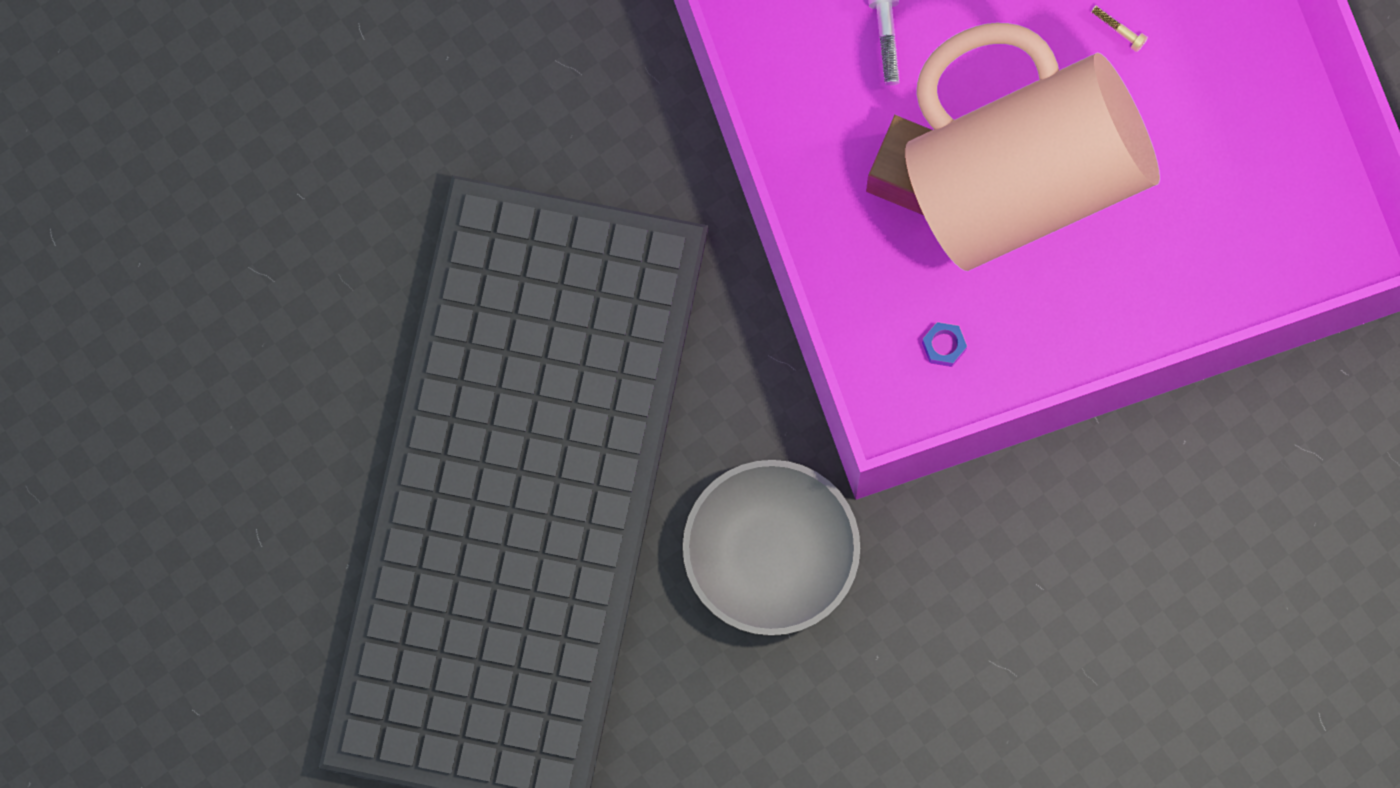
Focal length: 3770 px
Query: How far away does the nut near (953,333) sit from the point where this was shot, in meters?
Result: The camera depth at the nut near (953,333) is 1.86 m.
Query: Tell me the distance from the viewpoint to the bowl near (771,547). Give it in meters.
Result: The bowl near (771,547) is at a depth of 1.85 m.
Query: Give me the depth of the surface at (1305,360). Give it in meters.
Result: The camera's distance to the surface at (1305,360) comes out to 1.87 m.
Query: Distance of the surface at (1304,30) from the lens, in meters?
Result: Seen from the camera, the surface at (1304,30) lies at a depth of 1.90 m.
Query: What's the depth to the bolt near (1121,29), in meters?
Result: The estimated depth of the bolt near (1121,29) from the camera is 1.89 m.
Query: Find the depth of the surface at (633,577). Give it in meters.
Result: From the lens, the surface at (633,577) is about 1.84 m away.
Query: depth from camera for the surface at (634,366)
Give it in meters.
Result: The depth of the surface at (634,366) is 1.85 m.
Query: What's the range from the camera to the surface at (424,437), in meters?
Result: The camera sees the surface at (424,437) at a depth of 1.85 m.
